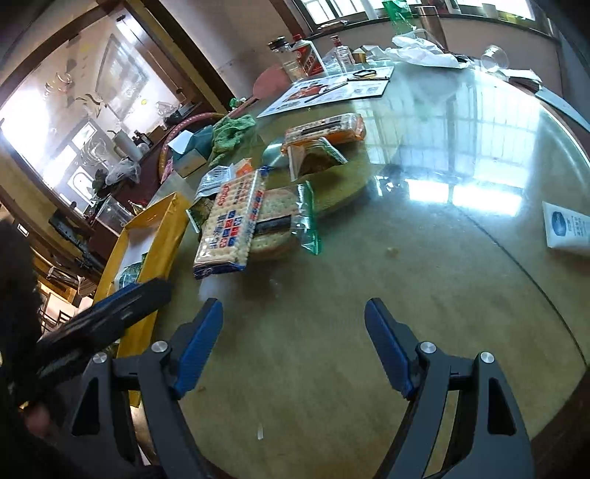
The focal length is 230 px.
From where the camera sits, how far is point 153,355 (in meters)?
0.066

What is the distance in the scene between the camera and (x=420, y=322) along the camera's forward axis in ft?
0.490

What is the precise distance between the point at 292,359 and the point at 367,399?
75 mm

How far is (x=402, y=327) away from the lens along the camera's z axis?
85mm

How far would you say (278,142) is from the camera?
0.368 m

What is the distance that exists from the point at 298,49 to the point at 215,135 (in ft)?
1.559

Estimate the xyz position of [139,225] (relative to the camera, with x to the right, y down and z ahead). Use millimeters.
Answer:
(-322, -37, 397)

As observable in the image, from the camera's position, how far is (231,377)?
0.195 meters

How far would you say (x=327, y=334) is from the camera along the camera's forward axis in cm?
18.2

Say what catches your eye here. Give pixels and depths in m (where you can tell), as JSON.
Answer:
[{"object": "yellow tray", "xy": [162, 225], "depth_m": 0.274}, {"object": "long cracker pack", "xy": [232, 225], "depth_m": 0.204}, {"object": "round biscuit bag", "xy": [280, 225], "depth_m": 0.210}, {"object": "white tube", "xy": [566, 228]}, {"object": "orange pack", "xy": [325, 131], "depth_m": 0.275}]

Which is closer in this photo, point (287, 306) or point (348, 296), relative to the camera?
point (348, 296)

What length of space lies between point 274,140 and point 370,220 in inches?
10.12

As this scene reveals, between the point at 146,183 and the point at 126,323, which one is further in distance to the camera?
the point at 146,183

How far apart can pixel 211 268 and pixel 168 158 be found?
141.3 centimetres

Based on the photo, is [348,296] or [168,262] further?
[168,262]

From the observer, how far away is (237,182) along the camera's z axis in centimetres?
23.7

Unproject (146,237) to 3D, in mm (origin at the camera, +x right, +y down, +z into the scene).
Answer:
(-295, -12, 390)

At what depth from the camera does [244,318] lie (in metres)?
0.230
